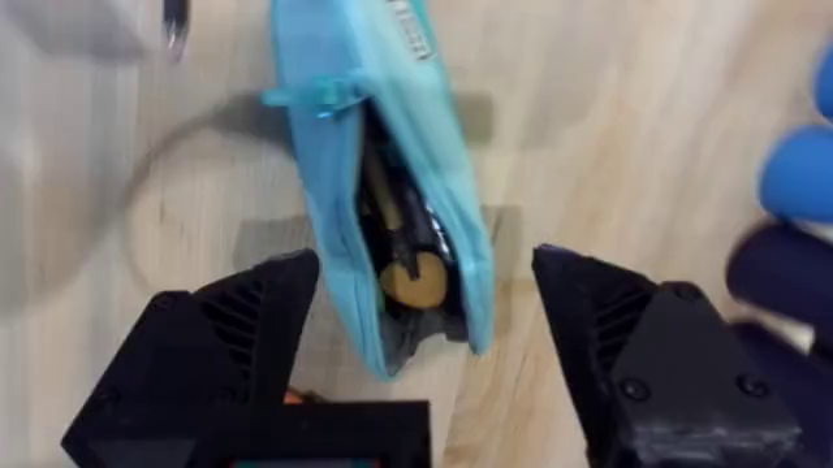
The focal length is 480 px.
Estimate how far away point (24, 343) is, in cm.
29.3
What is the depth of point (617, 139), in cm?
32.5
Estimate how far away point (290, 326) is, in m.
0.183
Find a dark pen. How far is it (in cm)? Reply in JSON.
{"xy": [172, 26], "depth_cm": 25.5}
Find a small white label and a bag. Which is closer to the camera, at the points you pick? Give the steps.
Small white label: at (418, 51), depth: about 23.5 cm
Bag: at (362, 91), depth: about 18.9 cm
Depths: 18.9 < 23.5
Answer: bag
